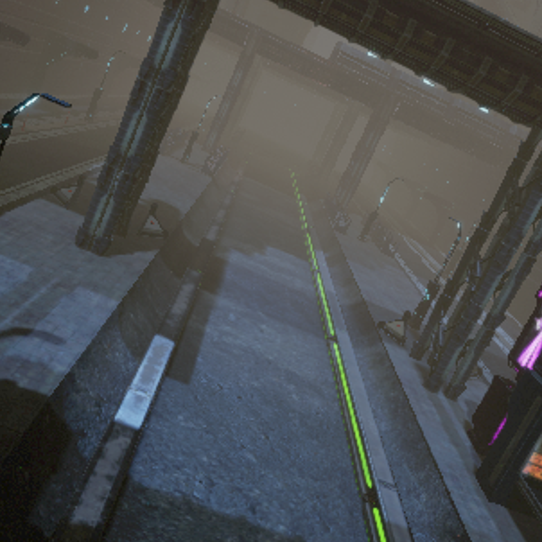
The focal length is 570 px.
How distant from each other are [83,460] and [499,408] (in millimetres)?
12311

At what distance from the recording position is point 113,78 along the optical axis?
58.3 m

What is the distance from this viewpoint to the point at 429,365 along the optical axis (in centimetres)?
2385

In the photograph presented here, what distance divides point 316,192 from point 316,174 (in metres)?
12.4

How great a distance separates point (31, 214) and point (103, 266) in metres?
3.86

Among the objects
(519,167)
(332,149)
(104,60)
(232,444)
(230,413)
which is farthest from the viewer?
(332,149)

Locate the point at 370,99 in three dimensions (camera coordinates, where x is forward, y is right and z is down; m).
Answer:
(51.52, 9.21, -15.84)

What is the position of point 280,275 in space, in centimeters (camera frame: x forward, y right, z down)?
(3089, 58, 16)

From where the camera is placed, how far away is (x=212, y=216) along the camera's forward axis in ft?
119

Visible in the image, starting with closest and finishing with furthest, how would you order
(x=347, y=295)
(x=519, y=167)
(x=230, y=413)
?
(x=230, y=413), (x=519, y=167), (x=347, y=295)

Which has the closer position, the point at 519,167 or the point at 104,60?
the point at 519,167

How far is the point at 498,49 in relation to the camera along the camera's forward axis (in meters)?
17.2

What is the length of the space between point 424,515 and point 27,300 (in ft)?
38.2

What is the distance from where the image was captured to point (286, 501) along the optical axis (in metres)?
14.0

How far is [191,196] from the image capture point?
33976 millimetres

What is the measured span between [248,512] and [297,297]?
1618 cm

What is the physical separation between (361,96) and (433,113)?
6.83 meters

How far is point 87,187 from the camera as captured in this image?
26.6 meters

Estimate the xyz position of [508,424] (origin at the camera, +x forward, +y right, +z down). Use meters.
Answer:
(16.04, 6.65, 4.23)

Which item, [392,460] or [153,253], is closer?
[392,460]

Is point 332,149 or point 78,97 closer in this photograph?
point 78,97

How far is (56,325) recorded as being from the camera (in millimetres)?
14642

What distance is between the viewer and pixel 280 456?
15553 mm
